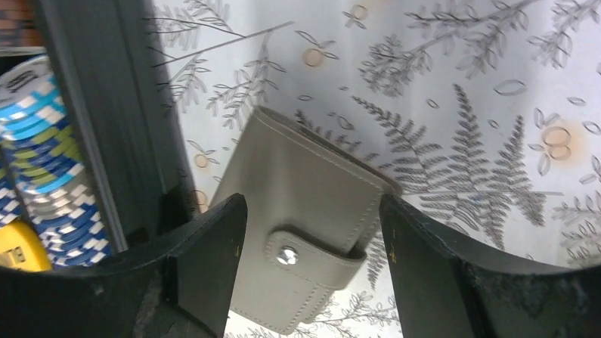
Fingertips to the grey card holder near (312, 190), what's the distance in cm? Answer in JSON. Answer: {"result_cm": 0.5}
